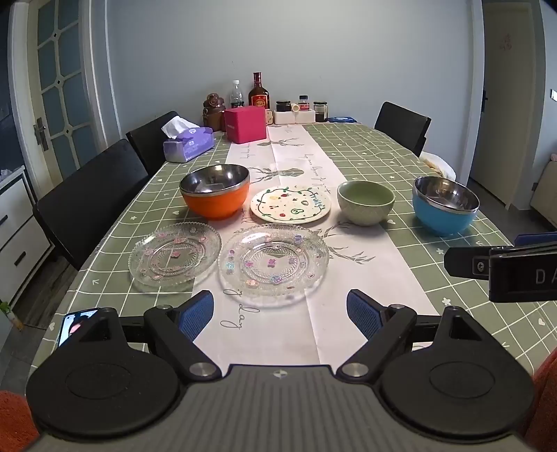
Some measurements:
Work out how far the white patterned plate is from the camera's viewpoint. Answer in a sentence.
The picture puts the white patterned plate at a depth of 48.3 centimetres.
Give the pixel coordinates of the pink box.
[244, 124]
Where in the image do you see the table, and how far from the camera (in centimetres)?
[383, 156], 71.2 centimetres
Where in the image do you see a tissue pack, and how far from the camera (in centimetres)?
[188, 140], 72.7 centimetres
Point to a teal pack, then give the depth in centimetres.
I can't answer that: there isn't a teal pack in the photo.
